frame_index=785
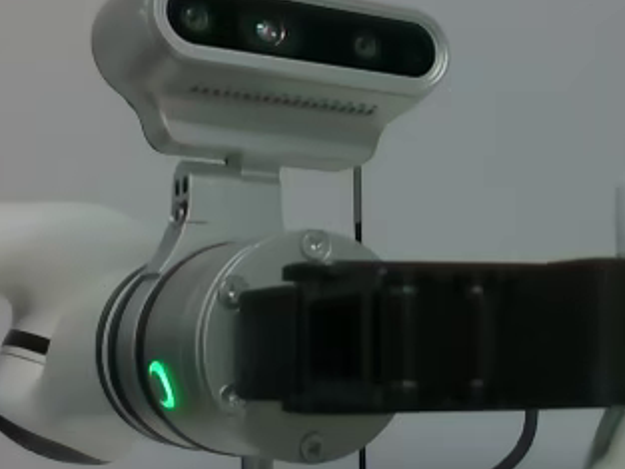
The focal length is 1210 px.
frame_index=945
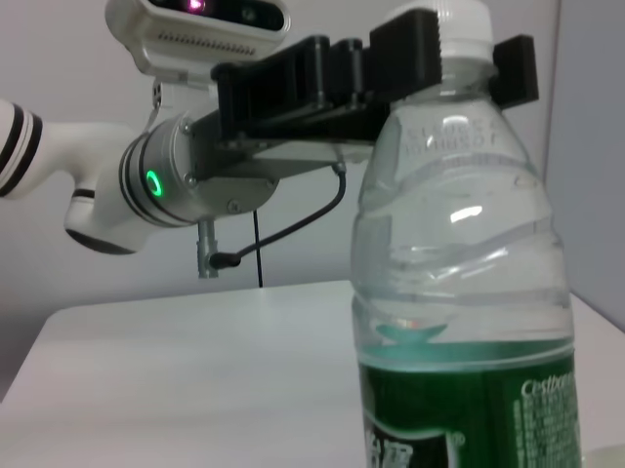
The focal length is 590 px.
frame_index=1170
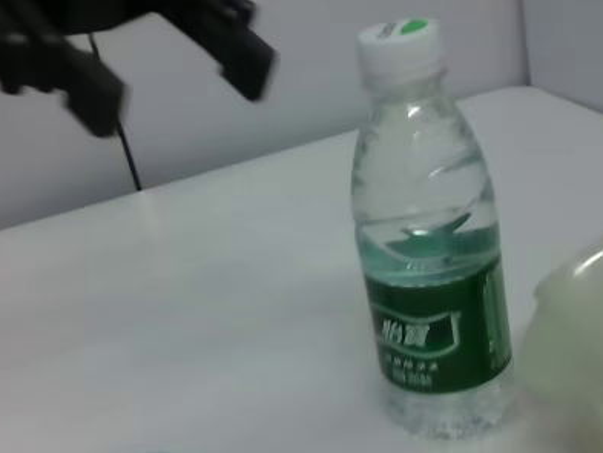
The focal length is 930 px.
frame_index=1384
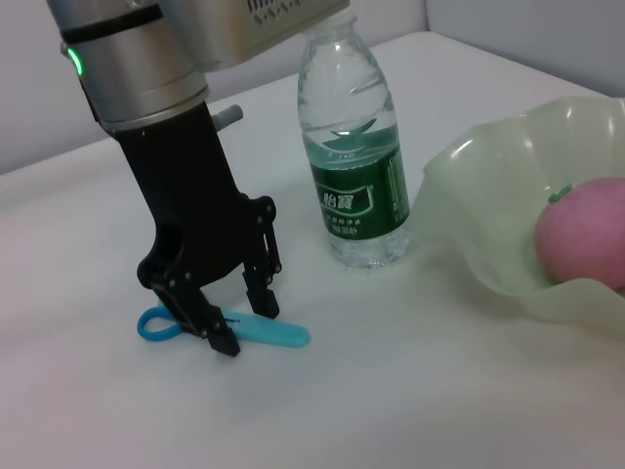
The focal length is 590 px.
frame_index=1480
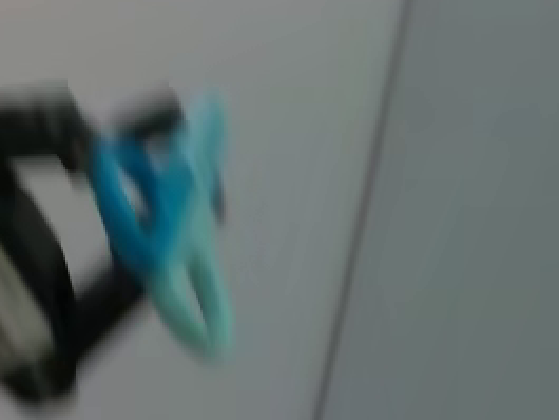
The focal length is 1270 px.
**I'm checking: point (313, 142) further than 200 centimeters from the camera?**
no

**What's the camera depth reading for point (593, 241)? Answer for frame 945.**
approximately 64.9 centimeters

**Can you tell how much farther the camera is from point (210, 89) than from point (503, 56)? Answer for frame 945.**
approximately 14.5 centimeters

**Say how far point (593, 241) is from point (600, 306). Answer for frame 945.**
approximately 7.0 centimeters

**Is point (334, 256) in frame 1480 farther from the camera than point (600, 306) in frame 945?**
yes

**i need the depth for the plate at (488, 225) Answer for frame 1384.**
approximately 39.8 centimeters

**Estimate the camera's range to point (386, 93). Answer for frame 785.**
approximately 27.4 centimeters

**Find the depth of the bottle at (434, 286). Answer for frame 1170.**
approximately 36.6 centimeters

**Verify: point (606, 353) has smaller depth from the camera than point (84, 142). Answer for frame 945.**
no

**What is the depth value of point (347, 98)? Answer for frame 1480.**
approximately 86.9 centimeters

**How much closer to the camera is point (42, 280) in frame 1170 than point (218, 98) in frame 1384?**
13.0 centimeters

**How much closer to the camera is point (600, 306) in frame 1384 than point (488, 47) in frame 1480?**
50.8 centimeters

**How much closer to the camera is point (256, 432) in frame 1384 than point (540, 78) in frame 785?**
37.3 centimeters

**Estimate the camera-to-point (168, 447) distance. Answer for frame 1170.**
approximately 43.7 centimeters

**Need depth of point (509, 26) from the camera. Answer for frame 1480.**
approximately 77.7 centimeters

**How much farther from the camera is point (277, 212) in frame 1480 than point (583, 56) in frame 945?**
21.1 centimeters

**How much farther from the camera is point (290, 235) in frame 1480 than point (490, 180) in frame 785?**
14.5 centimeters

